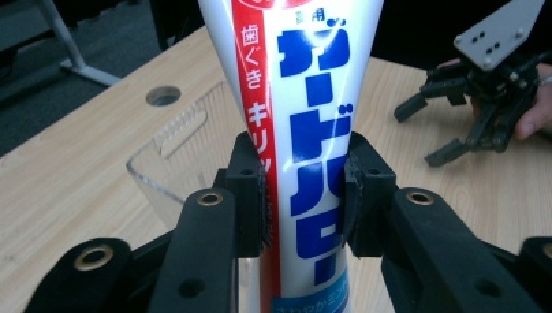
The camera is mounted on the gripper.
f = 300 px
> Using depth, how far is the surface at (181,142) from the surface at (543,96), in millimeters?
Measured point to point, the surface at (181,142) and the surface at (543,96) are 349 mm apart.
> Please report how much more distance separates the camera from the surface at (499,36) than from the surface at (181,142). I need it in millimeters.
With the surface at (181,142) set to zero depth, the surface at (499,36) sits at 39 mm.
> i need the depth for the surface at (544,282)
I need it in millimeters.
The camera sees the surface at (544,282) at a depth of 56 mm.
